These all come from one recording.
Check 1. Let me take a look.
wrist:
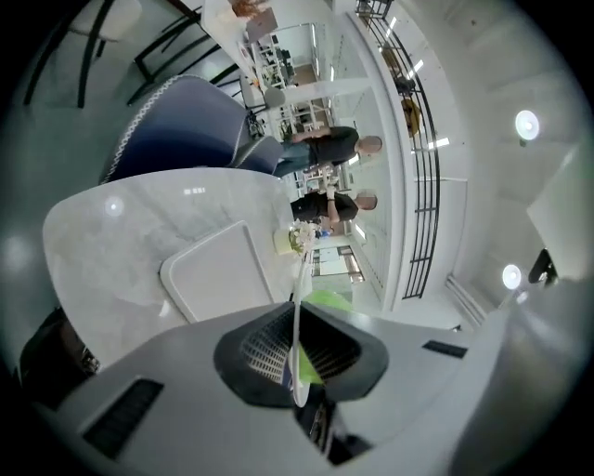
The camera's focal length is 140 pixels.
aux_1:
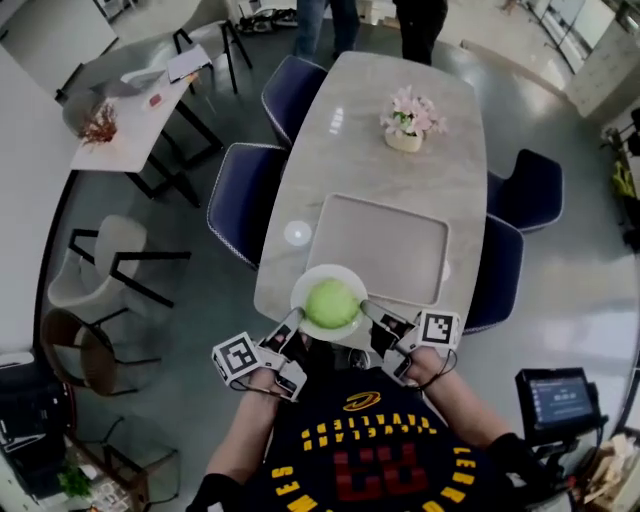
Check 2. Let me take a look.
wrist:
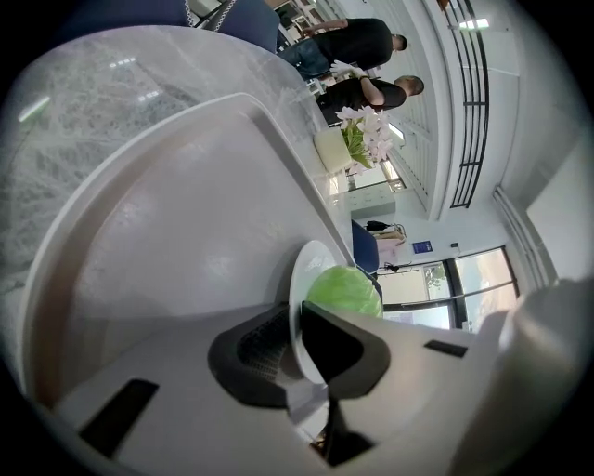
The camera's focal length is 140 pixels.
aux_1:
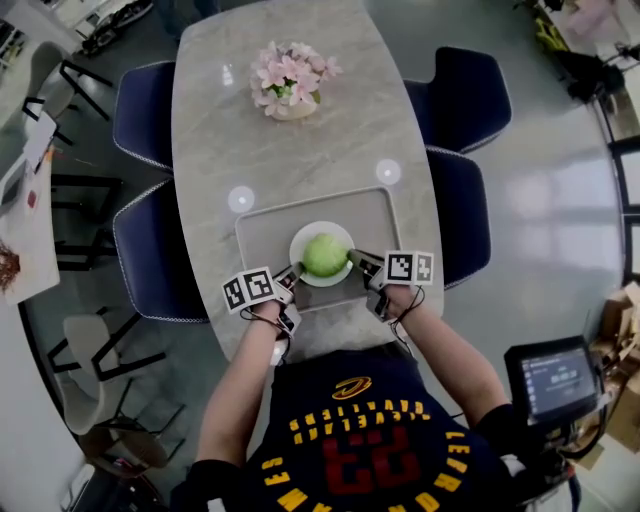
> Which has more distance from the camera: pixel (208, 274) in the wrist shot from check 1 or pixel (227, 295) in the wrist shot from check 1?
pixel (227, 295) in the wrist shot from check 1
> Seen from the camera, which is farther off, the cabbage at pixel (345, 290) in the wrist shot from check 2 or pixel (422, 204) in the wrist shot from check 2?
pixel (422, 204) in the wrist shot from check 2
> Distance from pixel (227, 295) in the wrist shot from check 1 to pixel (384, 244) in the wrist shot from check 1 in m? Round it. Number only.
3.7
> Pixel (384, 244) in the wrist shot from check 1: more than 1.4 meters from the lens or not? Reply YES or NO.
YES.
